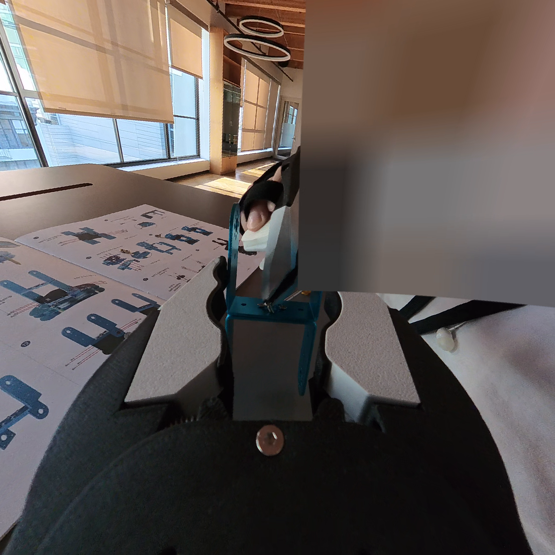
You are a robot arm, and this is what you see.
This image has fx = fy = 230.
<question>Could you work out the distance between point [22, 57] and point [51, 72] (m)?</question>
<answer>0.23</answer>
<question>How long would a straight line from point [161, 55] to point [197, 59] be (m)?</question>
<answer>1.19</answer>
<question>Of point [161, 55] and point [27, 31], which one is farther from the camera?</question>
<answer>point [161, 55]</answer>
<question>How far are point [387, 353] and point [27, 31] from each other (m)?</question>
<answer>4.30</answer>
<question>I wonder if point [141, 171] is further away from the camera than point [22, 57].</question>
<answer>yes</answer>
<question>What's the camera's distance to point [387, 353] (m)?</question>
<answer>0.07</answer>
<question>Can you tell me whether point [51, 72] or point [197, 59] is closer to the camera?</question>
<answer>point [51, 72]</answer>
